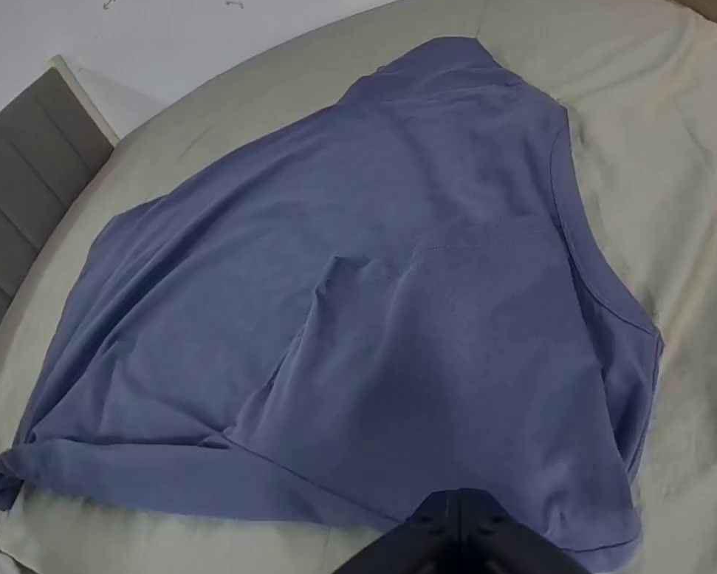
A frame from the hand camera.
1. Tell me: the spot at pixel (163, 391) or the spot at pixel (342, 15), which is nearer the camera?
The spot at pixel (163, 391).
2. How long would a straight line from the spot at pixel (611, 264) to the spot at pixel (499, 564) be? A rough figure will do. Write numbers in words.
Eight inches.
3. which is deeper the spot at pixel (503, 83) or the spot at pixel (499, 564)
The spot at pixel (503, 83).
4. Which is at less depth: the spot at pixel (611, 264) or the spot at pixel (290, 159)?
The spot at pixel (611, 264).
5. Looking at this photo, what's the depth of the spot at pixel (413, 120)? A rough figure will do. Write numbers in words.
Sixteen inches.
